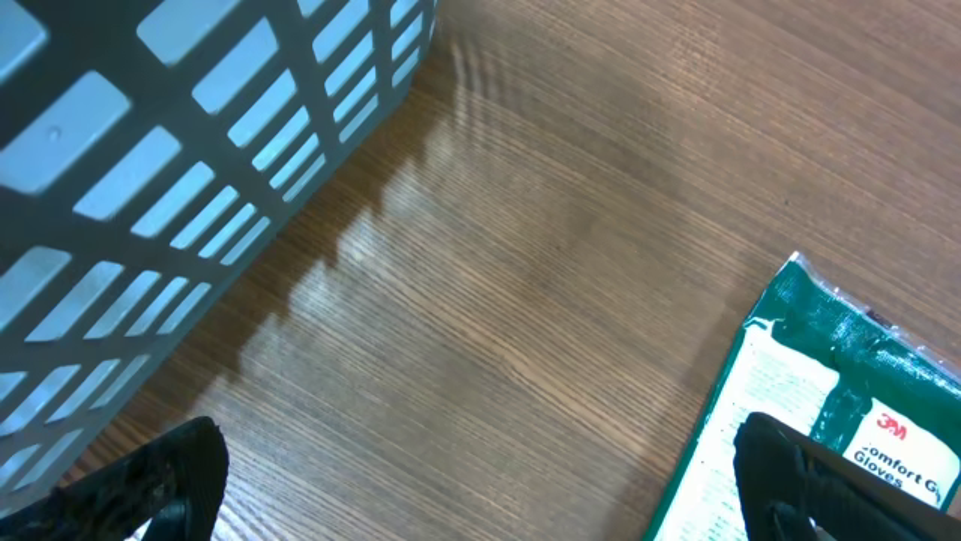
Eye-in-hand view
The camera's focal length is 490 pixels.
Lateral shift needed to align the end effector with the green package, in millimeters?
right 183 millimetres
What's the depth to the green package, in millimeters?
256 millimetres
